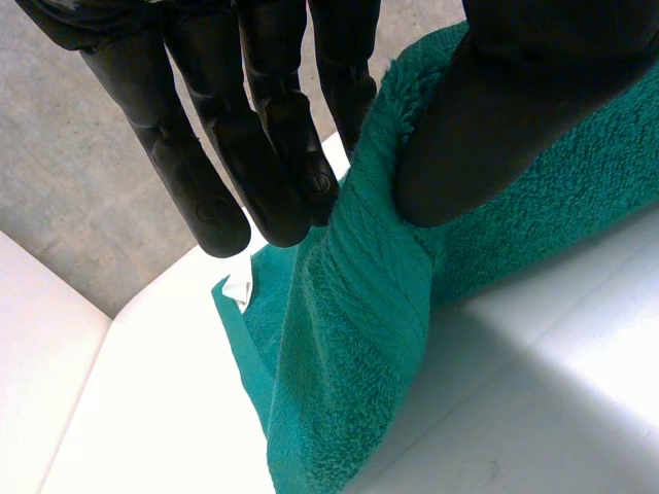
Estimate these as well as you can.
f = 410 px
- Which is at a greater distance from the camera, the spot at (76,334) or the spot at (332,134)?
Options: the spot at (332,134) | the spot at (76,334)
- the spot at (332,134)
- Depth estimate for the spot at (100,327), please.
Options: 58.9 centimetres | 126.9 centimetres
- 58.9 centimetres
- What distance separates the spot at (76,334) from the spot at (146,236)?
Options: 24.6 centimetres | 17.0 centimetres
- 17.0 centimetres
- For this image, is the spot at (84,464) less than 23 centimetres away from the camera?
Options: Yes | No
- No
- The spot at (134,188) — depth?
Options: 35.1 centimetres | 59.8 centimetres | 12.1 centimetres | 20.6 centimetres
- 59.8 centimetres
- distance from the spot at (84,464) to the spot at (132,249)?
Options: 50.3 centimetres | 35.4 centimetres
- 35.4 centimetres
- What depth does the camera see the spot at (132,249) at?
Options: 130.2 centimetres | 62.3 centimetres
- 62.3 centimetres
